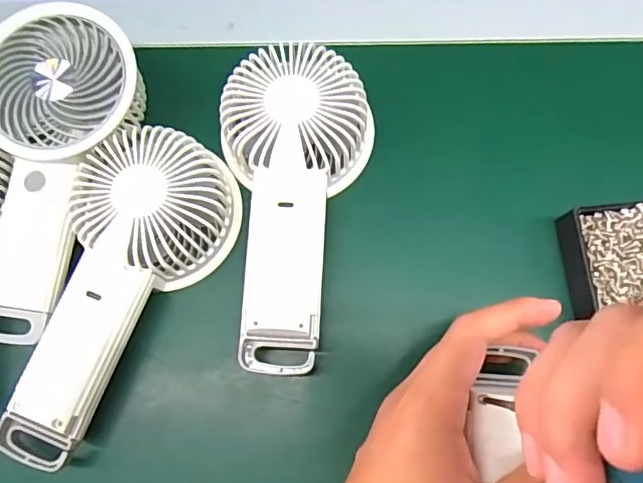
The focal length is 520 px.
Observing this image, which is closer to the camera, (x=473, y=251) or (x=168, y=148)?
(x=168, y=148)

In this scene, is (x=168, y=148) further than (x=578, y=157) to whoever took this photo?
No

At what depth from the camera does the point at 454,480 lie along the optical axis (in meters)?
0.200

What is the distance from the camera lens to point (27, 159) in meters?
0.283

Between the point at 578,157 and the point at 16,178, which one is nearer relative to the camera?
the point at 16,178

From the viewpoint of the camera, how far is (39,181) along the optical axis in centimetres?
27.9

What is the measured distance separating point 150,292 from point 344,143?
13.2 cm

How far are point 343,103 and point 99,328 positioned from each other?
0.173 m

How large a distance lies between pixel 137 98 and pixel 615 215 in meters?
0.276

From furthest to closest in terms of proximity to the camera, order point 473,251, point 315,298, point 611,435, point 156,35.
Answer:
point 473,251 > point 156,35 > point 315,298 > point 611,435

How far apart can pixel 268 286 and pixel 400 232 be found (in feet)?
0.355

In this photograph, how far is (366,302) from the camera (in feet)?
1.007

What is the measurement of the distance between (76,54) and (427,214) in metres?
0.231

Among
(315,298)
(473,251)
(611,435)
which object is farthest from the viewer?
(473,251)

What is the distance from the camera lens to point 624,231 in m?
0.269

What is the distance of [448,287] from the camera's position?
339 mm

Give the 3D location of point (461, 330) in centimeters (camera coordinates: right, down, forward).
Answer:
(6.2, 3.9, 22.7)

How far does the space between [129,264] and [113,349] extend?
4.3cm

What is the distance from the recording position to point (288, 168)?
273 millimetres

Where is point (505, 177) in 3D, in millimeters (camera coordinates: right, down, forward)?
(130, -45, 364)

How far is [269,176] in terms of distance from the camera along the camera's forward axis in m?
0.275

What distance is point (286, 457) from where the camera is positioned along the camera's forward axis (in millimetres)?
277

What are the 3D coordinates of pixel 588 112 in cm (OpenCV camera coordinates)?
(18.7, -9.0, 36.3)
